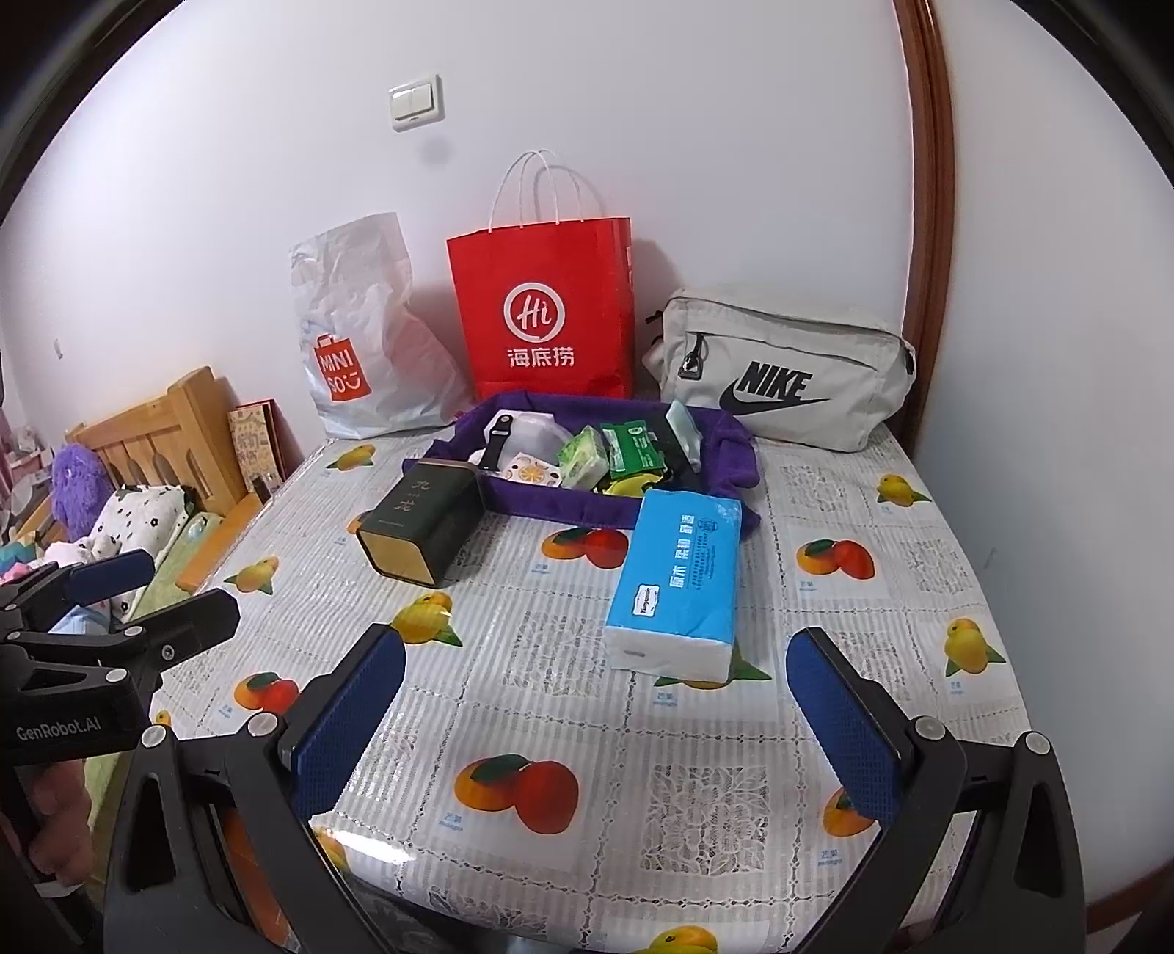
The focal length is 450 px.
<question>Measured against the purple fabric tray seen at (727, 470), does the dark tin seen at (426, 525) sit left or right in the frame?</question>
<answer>left</answer>
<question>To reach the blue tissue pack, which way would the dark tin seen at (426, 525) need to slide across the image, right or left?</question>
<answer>right</answer>
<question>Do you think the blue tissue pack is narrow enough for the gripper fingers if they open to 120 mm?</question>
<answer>yes</answer>
